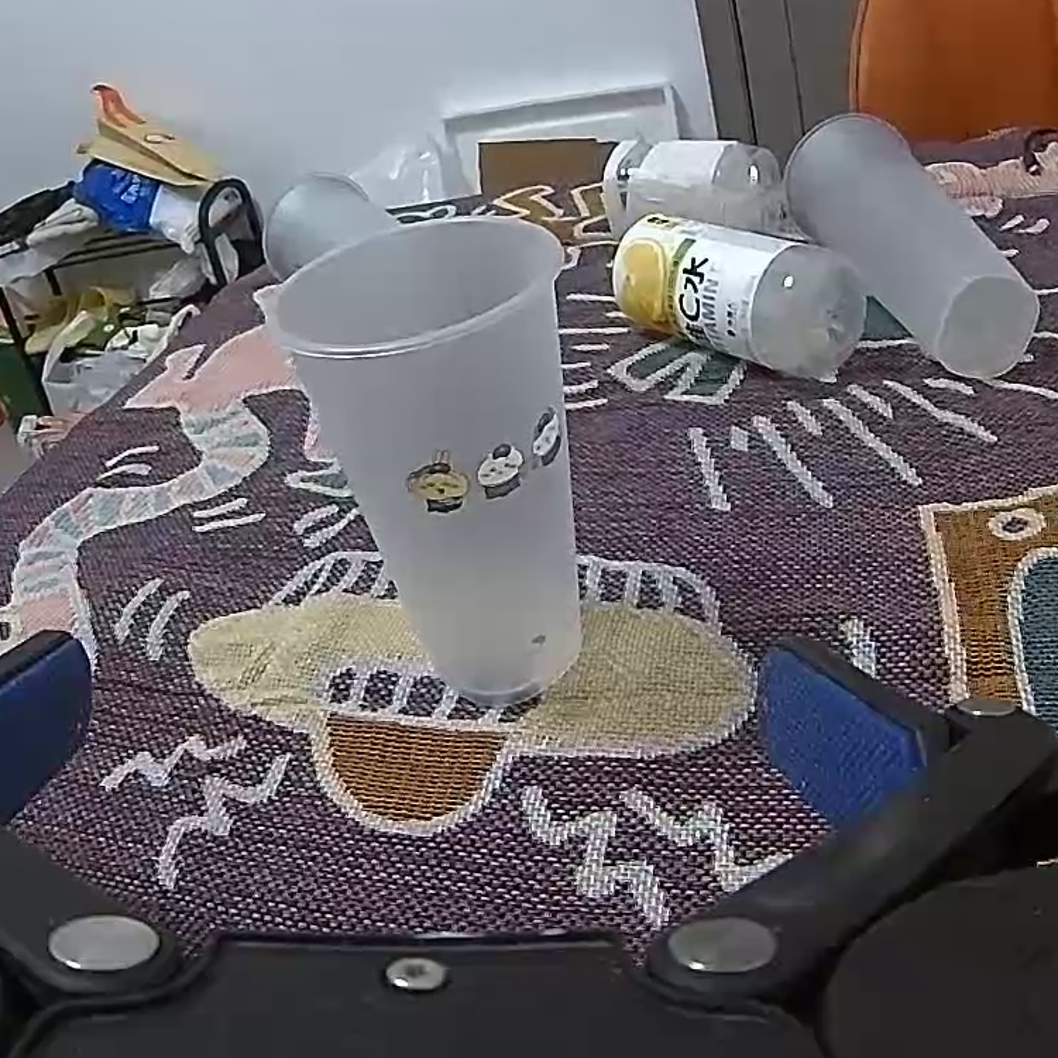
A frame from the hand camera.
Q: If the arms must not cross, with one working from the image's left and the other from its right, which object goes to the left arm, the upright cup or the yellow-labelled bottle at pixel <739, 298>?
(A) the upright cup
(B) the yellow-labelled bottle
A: A
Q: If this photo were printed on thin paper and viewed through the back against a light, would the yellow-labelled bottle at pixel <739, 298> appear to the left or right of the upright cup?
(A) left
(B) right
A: A
